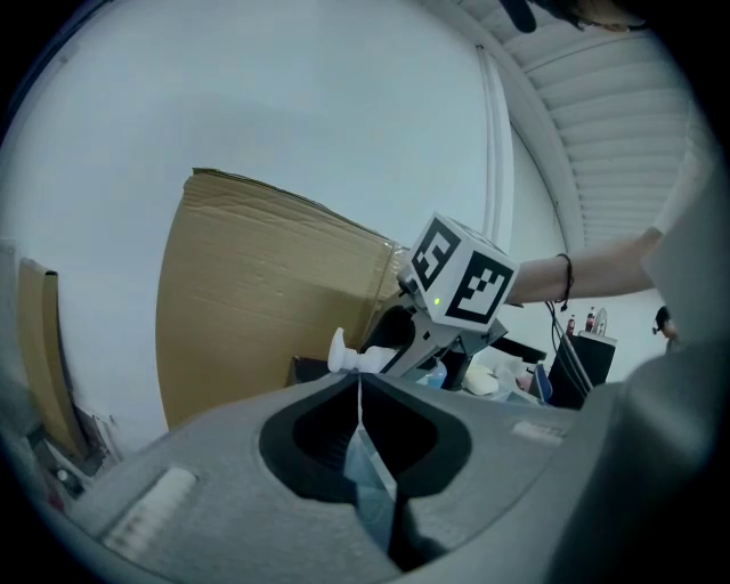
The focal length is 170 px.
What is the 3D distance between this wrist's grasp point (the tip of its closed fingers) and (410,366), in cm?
6.2

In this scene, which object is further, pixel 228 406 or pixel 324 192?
pixel 324 192

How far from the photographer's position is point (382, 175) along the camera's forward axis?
267 mm

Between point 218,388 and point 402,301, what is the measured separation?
289 mm

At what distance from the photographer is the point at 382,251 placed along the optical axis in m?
0.25

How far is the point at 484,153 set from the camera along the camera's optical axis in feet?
1.27

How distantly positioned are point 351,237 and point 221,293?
0.19 m

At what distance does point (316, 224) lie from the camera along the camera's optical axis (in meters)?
0.21

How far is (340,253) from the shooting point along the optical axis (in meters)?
0.23

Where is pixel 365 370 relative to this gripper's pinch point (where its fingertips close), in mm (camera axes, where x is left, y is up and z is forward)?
(5, -38, 76)

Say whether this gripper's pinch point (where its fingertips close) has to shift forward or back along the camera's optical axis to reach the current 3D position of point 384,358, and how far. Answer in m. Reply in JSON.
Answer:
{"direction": "forward", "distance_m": 0.072}

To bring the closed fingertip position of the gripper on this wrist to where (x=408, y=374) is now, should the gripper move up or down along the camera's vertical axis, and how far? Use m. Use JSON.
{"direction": "down", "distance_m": 0.030}

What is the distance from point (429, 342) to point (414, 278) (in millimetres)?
61

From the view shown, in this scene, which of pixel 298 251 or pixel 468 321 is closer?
pixel 468 321

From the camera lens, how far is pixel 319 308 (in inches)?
9.00

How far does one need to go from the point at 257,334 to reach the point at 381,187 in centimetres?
29.8

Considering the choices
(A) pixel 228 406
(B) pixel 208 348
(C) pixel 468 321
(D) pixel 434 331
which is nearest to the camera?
(A) pixel 228 406

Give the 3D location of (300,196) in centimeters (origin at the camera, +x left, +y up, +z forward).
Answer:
(8.0, 12.0, 19.9)

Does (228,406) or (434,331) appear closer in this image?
(228,406)

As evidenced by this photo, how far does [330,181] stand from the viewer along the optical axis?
9.29 inches

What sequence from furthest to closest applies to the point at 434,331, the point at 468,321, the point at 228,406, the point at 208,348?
the point at 208,348, the point at 434,331, the point at 468,321, the point at 228,406

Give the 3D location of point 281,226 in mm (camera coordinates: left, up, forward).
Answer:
(102, 80, 197)

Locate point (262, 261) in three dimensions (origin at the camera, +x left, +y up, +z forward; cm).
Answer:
(12.3, 3.5, 19.5)

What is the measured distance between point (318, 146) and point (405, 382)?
1.058ft

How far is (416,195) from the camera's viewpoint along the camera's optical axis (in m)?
0.30

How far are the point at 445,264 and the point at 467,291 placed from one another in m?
0.03

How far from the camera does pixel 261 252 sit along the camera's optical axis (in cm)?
19.3
